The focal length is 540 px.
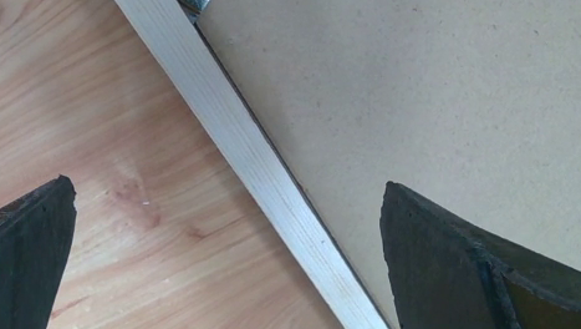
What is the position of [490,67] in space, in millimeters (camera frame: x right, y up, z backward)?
(79, 39, -222)

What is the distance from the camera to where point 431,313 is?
4.65 inches

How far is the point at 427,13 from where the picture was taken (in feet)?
0.684

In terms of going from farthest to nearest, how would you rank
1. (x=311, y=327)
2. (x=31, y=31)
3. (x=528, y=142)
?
(x=311, y=327) → (x=528, y=142) → (x=31, y=31)

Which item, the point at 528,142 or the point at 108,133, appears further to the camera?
the point at 528,142

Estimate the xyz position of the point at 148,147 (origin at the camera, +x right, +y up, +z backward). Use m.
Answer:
(-0.060, 0.007, -0.222)

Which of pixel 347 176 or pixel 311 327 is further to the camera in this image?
pixel 311 327

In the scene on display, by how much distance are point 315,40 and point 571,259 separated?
16.0cm

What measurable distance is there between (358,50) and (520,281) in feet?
0.450

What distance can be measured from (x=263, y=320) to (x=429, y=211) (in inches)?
6.39

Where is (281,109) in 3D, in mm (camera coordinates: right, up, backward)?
(-4, 22, -212)

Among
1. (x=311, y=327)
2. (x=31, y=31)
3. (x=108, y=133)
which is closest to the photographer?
(x=31, y=31)

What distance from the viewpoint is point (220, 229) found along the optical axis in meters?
0.243

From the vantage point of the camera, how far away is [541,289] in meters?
0.083

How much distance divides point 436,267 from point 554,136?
15.1 cm

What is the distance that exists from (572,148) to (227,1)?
15.9 centimetres

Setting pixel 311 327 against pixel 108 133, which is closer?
pixel 108 133

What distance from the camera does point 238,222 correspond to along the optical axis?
0.798 ft

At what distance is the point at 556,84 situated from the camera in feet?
0.756

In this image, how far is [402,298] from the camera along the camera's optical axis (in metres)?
0.136

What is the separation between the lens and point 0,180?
214 millimetres

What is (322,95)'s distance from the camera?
21.3cm

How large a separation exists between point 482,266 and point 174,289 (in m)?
0.180
